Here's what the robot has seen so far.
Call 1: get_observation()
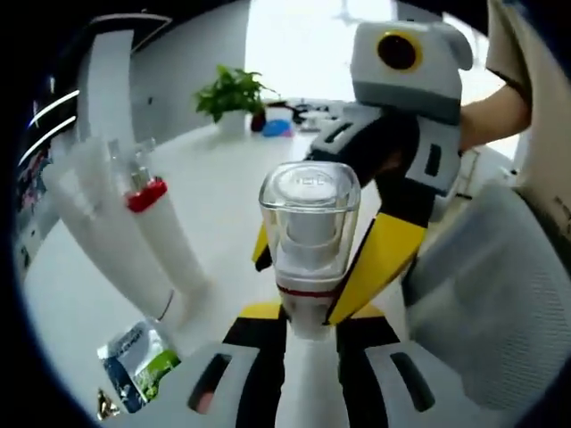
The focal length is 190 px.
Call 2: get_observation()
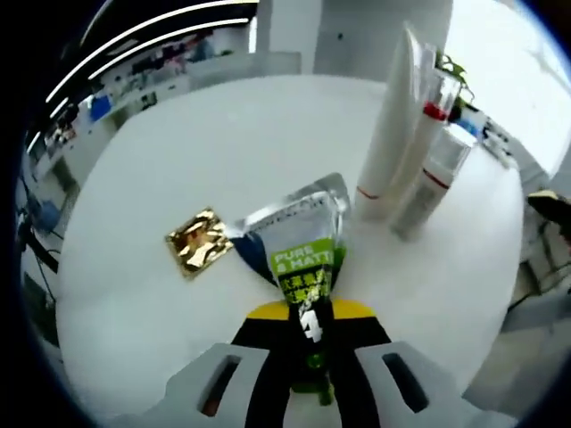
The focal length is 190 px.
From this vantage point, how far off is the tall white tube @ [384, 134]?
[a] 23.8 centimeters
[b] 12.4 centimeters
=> b
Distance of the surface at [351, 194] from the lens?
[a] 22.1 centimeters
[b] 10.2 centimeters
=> a
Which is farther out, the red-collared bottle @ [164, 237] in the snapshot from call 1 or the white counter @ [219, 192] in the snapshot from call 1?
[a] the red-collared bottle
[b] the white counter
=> b
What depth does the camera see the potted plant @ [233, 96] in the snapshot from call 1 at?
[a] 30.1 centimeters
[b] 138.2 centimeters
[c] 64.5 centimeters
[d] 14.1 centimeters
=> c
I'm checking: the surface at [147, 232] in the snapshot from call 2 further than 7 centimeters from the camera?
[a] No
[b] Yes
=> b
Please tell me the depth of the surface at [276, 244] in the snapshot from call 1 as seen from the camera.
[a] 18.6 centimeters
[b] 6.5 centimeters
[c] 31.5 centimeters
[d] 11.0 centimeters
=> b
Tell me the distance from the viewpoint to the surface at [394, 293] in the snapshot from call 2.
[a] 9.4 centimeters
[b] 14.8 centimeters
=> b
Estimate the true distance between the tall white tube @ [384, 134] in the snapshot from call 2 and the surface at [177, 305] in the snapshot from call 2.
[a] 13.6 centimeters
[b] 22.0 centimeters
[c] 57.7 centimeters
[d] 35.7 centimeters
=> b
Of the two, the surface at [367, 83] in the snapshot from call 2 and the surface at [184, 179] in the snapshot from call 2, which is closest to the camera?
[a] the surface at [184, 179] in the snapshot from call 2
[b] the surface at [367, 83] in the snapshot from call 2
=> a
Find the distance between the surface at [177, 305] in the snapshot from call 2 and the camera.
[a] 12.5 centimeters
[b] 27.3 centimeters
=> a
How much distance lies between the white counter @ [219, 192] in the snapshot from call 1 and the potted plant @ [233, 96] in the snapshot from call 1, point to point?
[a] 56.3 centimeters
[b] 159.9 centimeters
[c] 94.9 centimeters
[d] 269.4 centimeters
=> a
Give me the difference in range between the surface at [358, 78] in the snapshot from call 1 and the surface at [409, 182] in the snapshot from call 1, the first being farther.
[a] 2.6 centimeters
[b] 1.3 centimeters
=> a
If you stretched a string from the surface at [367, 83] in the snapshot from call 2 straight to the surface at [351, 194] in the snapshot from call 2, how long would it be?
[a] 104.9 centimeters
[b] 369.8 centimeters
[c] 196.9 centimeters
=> a
